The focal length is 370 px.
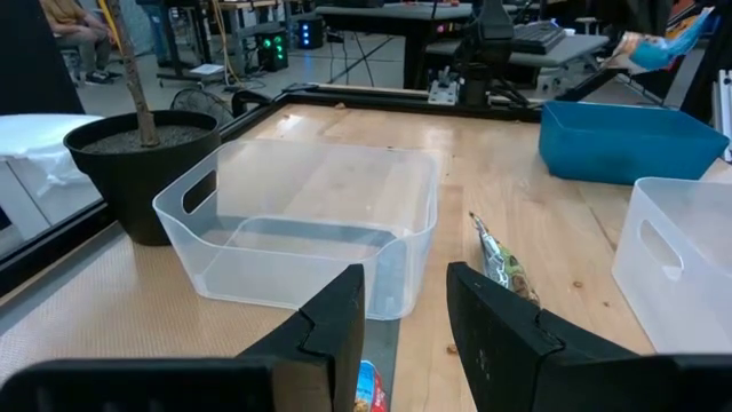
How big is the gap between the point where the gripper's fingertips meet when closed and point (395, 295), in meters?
0.152

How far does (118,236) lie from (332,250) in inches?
8.18

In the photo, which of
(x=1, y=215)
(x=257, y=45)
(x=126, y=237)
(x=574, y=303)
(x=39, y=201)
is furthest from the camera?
(x=257, y=45)

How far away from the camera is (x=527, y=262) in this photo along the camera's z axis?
1.079ft

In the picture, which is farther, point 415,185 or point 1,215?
point 1,215

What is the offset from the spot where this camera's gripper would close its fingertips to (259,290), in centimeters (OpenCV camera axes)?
(-9.0, 3.9, 15.9)

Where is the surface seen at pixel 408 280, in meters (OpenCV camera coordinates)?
(0.027, 0.048, 0.250)

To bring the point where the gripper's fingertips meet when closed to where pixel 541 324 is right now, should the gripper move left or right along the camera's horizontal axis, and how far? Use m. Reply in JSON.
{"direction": "right", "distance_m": 0.022}

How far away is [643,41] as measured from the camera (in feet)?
1.120

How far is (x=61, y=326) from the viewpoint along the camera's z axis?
10.26 inches

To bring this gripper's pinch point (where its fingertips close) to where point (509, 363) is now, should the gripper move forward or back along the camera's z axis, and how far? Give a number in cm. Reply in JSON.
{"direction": "back", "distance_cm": 4.0}

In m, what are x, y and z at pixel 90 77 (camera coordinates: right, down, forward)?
(-2.578, -1.230, 3.392)

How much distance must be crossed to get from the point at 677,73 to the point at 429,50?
3759 millimetres

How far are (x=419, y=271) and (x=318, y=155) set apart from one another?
159 mm

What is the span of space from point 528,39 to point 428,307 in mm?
904

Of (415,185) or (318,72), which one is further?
(318,72)

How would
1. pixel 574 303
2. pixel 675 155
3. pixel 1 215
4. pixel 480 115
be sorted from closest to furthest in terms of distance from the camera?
pixel 574 303 < pixel 675 155 < pixel 480 115 < pixel 1 215

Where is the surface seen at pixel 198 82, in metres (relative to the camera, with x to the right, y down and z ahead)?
(-1.600, -1.190, 3.449)

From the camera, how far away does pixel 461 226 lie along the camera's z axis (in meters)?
0.376

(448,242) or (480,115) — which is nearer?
(448,242)

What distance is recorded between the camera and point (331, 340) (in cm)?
6.4

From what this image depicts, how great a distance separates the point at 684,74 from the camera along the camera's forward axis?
3435mm

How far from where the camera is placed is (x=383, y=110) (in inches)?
27.69

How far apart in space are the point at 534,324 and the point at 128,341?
0.906 ft

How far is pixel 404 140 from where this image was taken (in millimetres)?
579

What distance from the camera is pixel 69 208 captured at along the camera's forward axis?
1252 millimetres

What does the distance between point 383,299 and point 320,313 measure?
18.8cm
